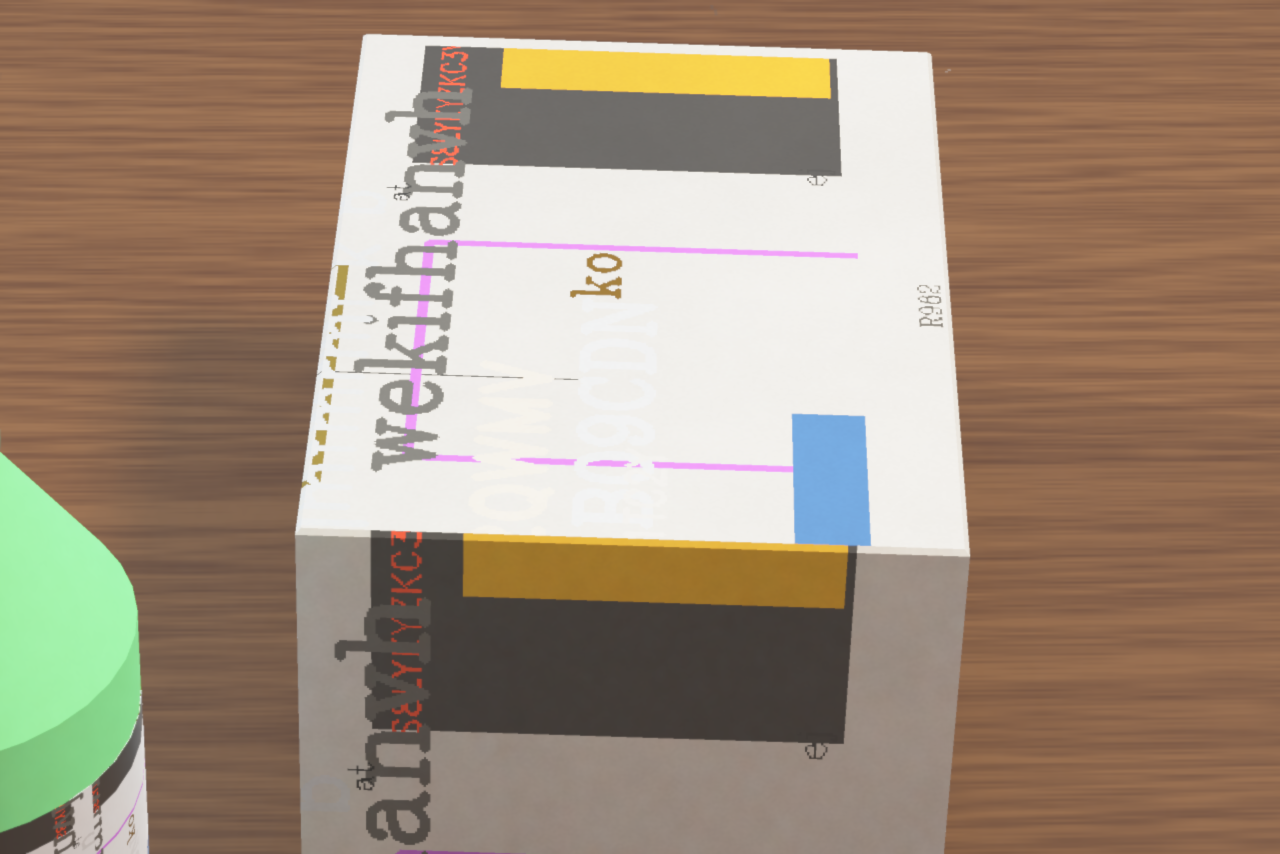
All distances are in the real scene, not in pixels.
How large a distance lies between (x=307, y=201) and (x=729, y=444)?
21.0cm

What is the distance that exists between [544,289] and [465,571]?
7.1 centimetres

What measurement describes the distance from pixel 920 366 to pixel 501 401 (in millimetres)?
69

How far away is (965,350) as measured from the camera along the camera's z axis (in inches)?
33.17

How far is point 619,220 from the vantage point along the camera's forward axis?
29.35 inches

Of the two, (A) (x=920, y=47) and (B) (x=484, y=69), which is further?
(A) (x=920, y=47)

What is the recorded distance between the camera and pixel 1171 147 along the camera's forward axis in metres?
0.91

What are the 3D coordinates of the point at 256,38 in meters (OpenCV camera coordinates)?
(-0.081, -0.082, 0.933)

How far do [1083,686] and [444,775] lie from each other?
0.12 metres

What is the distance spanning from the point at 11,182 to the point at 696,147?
179 mm

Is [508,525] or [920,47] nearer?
[508,525]

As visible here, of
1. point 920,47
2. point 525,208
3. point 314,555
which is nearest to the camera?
point 314,555

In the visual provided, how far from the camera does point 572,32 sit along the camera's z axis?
3.081ft

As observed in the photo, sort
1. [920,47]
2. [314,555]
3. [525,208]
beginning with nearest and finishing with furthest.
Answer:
[314,555] → [525,208] → [920,47]

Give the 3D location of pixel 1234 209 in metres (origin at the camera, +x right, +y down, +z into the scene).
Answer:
(0.120, -0.044, 0.888)

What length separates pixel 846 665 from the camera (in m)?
0.68

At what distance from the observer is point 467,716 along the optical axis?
68.9 cm

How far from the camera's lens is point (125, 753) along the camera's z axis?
1.992 ft

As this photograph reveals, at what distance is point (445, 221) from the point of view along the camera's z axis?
0.74 meters

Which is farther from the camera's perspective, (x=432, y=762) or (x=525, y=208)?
(x=525, y=208)

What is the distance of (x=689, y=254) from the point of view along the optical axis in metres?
0.74

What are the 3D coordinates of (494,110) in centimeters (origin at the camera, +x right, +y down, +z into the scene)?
(-2.6, -5.6, 77.4)

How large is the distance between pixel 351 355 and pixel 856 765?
105 millimetres
